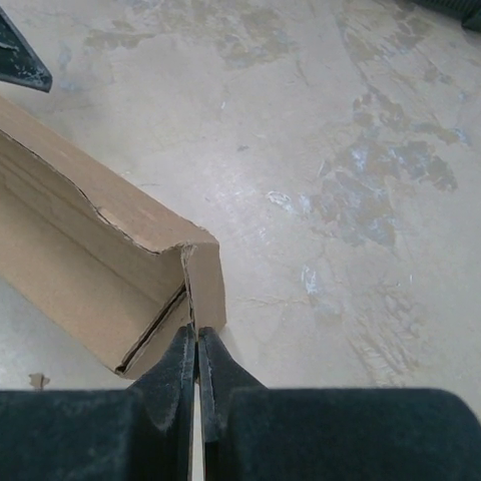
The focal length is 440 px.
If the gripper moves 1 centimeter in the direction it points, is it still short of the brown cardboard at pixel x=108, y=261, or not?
yep
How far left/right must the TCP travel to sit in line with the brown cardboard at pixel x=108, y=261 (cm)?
About 3.6 centimeters to the left, I think.
